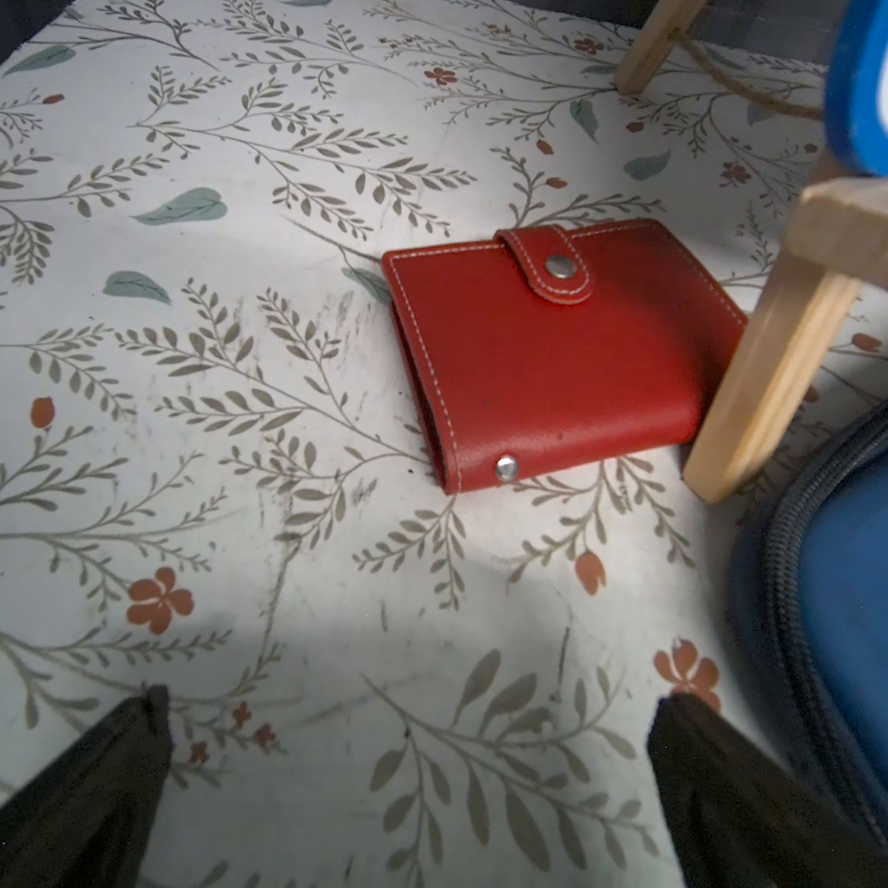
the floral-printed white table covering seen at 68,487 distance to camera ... 12.9 cm
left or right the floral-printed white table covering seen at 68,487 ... left
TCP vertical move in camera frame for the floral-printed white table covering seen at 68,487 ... up
